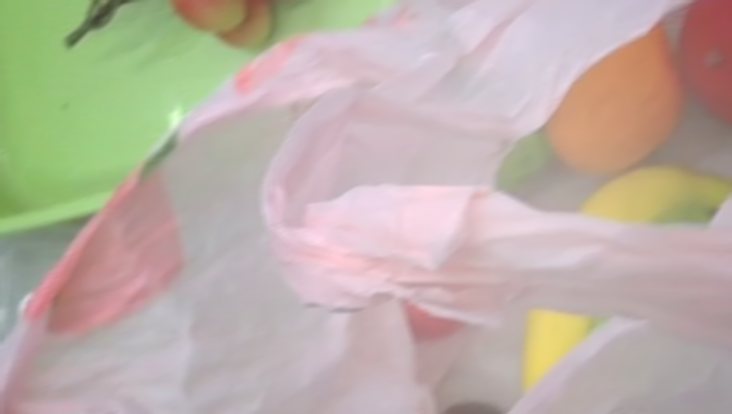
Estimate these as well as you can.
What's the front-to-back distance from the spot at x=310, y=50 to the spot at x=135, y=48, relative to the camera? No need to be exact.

The additional distance from the camera to the spot at x=135, y=48, beyond the spot at x=310, y=50, is 249 mm.

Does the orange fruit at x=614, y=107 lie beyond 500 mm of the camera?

no

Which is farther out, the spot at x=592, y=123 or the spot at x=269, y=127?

Measured from the camera, the farther of the spot at x=592, y=123 and the spot at x=269, y=127 is the spot at x=592, y=123.

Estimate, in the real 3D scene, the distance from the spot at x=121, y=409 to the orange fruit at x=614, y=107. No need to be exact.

In the real scene, the spot at x=121, y=409 and the orange fruit at x=614, y=107 are separated by 227 mm, point to point.

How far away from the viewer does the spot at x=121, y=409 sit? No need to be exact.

The spot at x=121, y=409 sits 312 mm from the camera.

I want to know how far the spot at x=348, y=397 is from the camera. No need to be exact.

From the viewpoint of this photo, the spot at x=348, y=397 is 347 mm away.

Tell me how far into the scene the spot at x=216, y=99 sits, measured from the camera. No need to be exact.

The distance between the lens and the spot at x=216, y=99 is 306 mm.

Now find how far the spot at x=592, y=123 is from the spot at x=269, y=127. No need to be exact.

The real-world distance between the spot at x=269, y=127 and the spot at x=592, y=123 is approximately 136 mm.

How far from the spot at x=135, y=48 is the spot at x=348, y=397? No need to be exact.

The real-world distance between the spot at x=348, y=397 and the spot at x=135, y=48 is approximately 294 mm.

